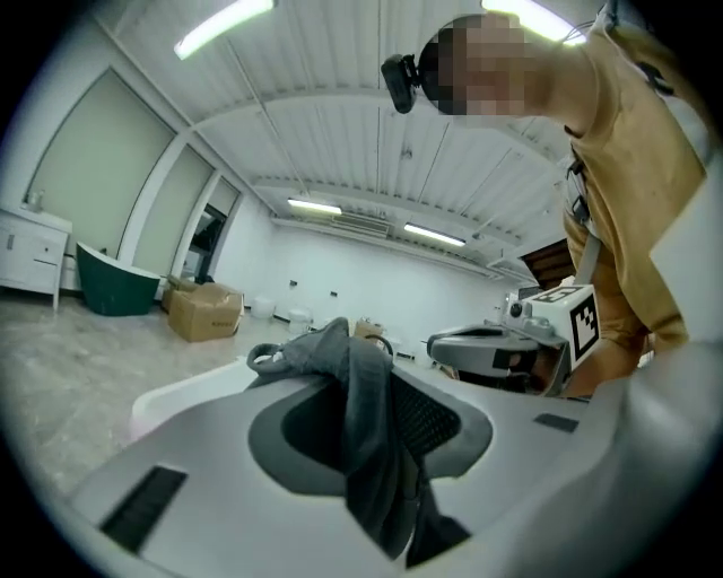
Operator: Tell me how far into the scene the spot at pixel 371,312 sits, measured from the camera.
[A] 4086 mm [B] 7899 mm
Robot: [A]
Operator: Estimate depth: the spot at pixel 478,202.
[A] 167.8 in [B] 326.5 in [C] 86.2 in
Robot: [C]
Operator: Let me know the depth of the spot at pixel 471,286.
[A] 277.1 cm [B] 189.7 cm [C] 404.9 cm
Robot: [C]
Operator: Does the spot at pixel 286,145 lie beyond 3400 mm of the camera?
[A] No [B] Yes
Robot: [A]
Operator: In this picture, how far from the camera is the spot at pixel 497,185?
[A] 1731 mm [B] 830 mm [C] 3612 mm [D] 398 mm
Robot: [A]
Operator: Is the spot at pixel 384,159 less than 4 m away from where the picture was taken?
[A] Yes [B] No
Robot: [A]
